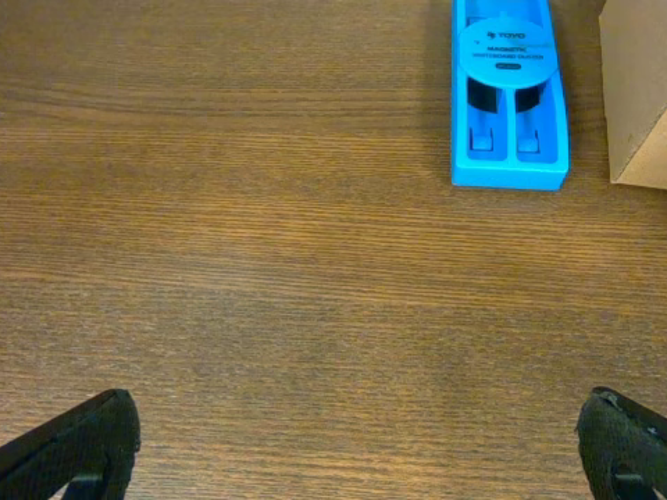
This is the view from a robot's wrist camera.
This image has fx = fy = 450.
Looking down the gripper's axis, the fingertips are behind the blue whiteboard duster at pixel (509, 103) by 16.1 cm.
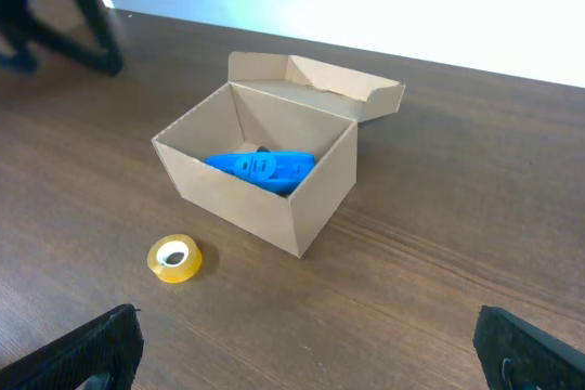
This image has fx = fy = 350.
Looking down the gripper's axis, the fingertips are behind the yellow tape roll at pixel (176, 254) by 26.5 cm.
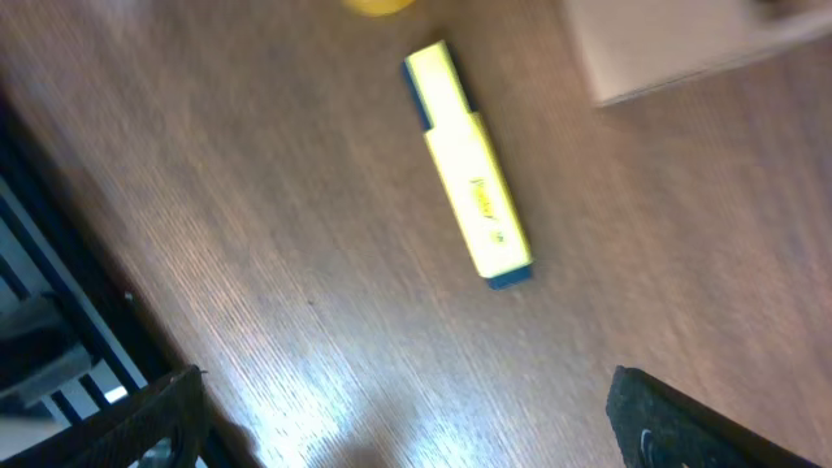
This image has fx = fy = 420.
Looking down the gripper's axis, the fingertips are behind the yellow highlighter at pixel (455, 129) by 12.8 cm.
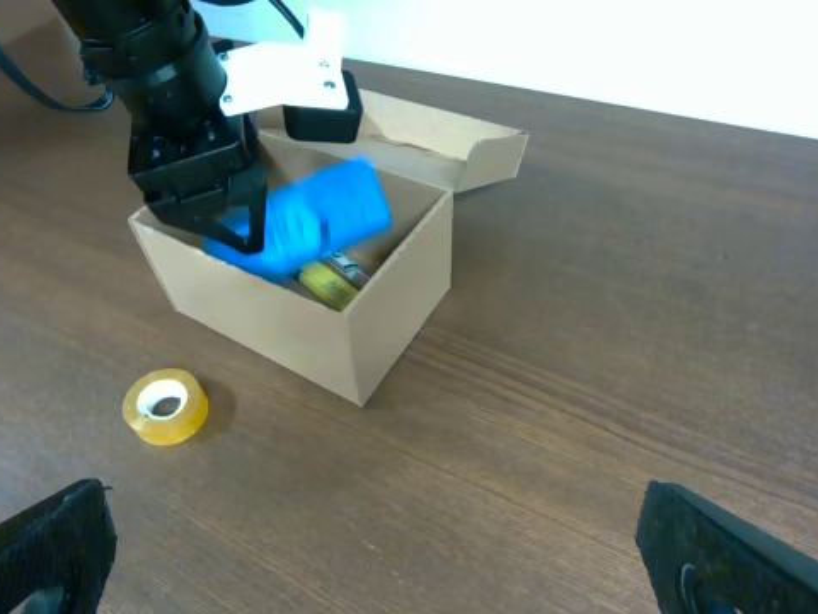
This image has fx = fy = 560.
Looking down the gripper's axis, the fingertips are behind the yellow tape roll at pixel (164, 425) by 23.9 cm.
